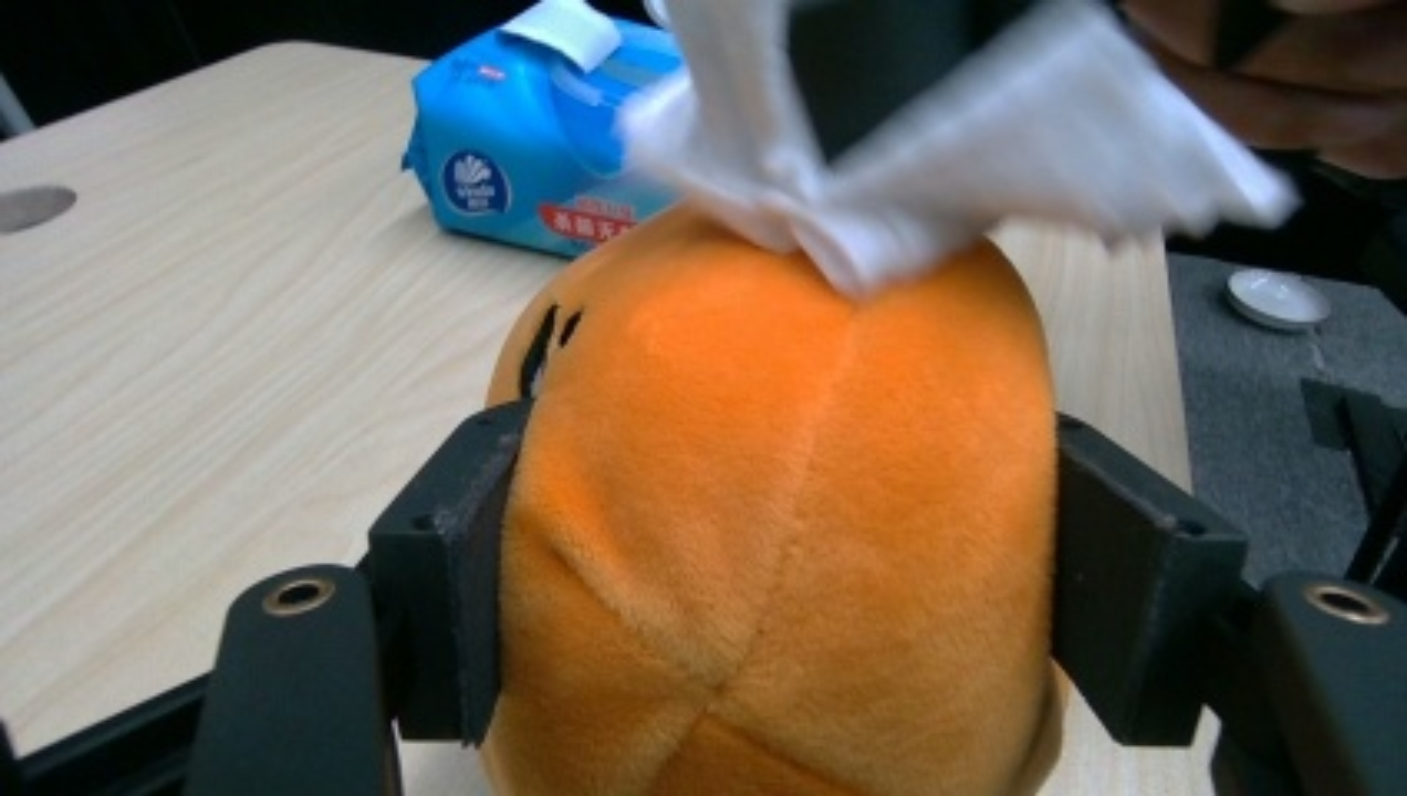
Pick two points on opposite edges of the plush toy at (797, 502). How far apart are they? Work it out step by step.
Actual span: about 5.9 cm
Endpoints: (509, 502), (1053, 502)
Span in pixels = 1053 - 509 = 544 px
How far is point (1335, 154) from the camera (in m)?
0.157
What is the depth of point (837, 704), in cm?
6.8
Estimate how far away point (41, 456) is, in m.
0.230
